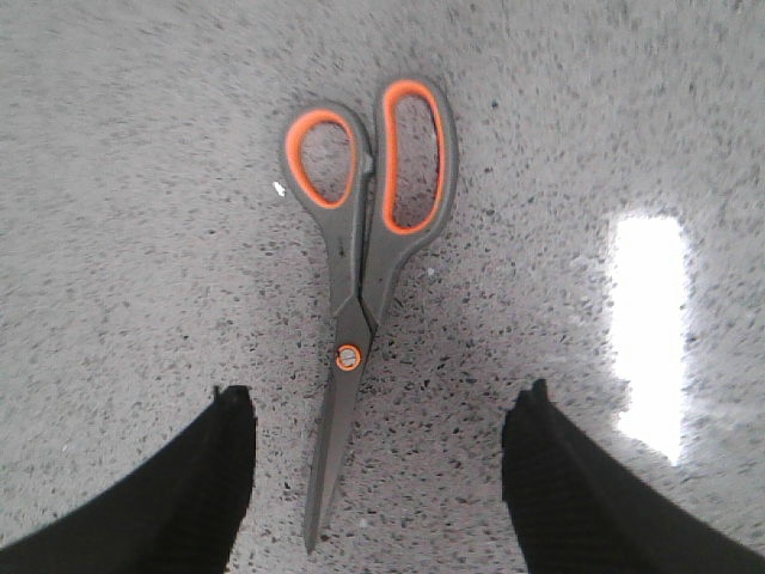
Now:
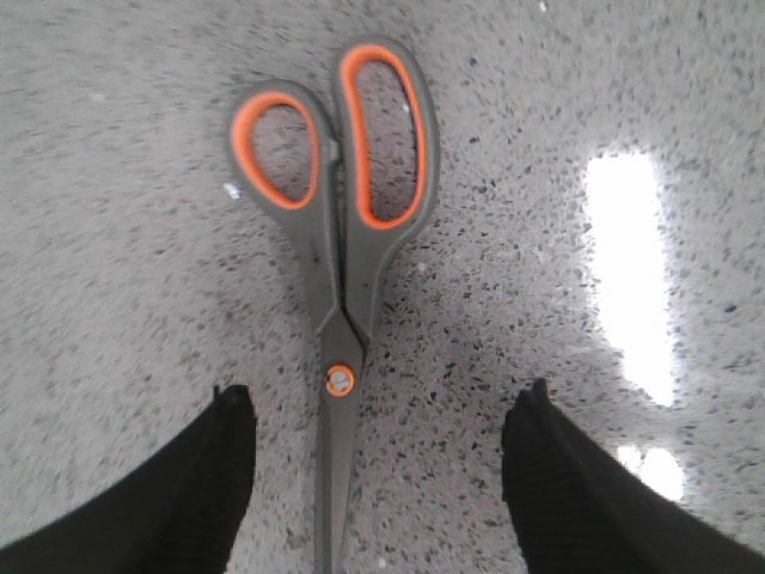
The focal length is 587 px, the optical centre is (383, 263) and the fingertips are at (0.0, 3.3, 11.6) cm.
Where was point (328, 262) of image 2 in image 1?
[351, 257]
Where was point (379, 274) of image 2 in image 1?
[393, 272]
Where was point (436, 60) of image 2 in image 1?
[464, 100]
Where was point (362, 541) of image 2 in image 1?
[349, 501]
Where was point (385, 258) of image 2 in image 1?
[400, 259]
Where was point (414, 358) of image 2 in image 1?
[414, 348]
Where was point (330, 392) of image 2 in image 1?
[338, 367]
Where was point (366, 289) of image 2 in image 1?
[380, 283]
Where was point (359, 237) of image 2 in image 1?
[380, 238]
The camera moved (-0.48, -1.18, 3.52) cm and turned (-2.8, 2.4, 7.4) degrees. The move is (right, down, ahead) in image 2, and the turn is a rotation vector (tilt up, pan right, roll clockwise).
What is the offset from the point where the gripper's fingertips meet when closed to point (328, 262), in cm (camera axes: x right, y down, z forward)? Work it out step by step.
Match in image 1: (351, 257)
Lens distortion: small
With the camera's turn undone = (351, 257) rotated by (2.8, -2.4, -7.4) degrees = (324, 234)
Disparity in y = 234 - 262 = -28 px
Pixels from centre = 234 - 263 = -29 px
Depth = (focal length * move down - pixels from centre * move ahead) / disparity = (587 * (-1.18) - (-29) * 3.52) / (-28) = (-692.66 - (-102.08)) / (-28) = -590.58 / (-28) = 21.1 cm
Right of the camera = (x - centre x) * depth / focal length = (328 - 383) * 21.1 / 587 = -2.0 cm
Down from the camera = (y - centre y) * depth / focal length = (262 - 263) * 21.1 / 587 = 0.0 cm
From the fingertips = (right, down, depth) - fingertips = (-2.0, 0.0, 21.1) - (0.0, 3.3, 11.6) = (-2.0, -3.3, 9.5) cm
Between the fingers? no
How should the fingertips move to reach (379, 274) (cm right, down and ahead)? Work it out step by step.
Match in image 1: (393, 272)
Lens distortion: small
With the camera's turn undone = (393, 272) rotated by (2.8, -2.4, -7.4) degrees = (368, 244)
Disparity in y = 244 - 274 = -30 px
Pixels from centre = 244 - 263 = -19 px
Depth = (focal length * move down - pixels from centre * move ahead) / disparity = (587 * (-1.18) - (-19) * 3.52) / (-30) = (-692.66 - (-66.88)) / (-30) = -625.78 / (-30) = 20.9 cm
Right of the camera = (x - centre x) * depth / focal length = (379 - 383) * 20.9 / 587 = -0.1 cm
Down from the camera = (y - centre y) * depth / focal length = (274 - 263) * 20.9 / 587 = 0.4 cm
From the fingertips = (right, down, depth) - fingertips = (-0.1, 0.4, 20.9) - (0.0, 3.3, 11.6) = (-0.1, -2.9, 9.3) cm
Between the fingers? no
